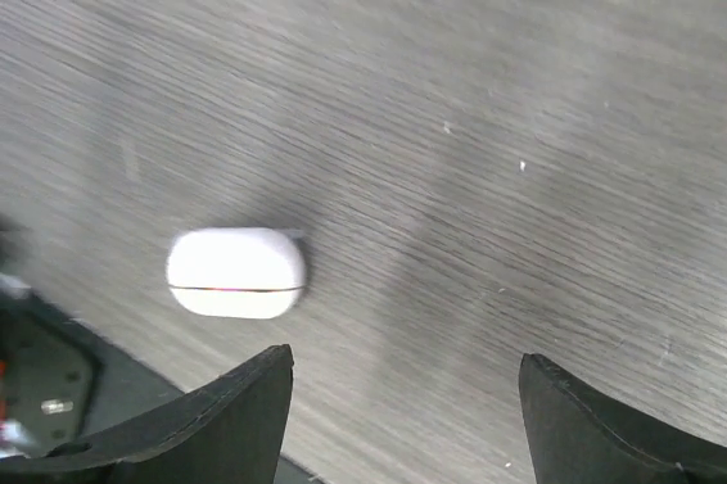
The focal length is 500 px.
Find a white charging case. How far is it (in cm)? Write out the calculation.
Position in the image: (224, 272)
Endpoints: (236, 229), (236, 317)
Size in pixels = 317 - 229 = 88 px
Physical size ≈ 3.9 cm
Depth = focal length * physical size / size in pixels = 500 * 3.9 / 88 = 22.2 cm
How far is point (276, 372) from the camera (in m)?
0.136
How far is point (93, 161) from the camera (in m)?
0.265
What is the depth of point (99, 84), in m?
0.257
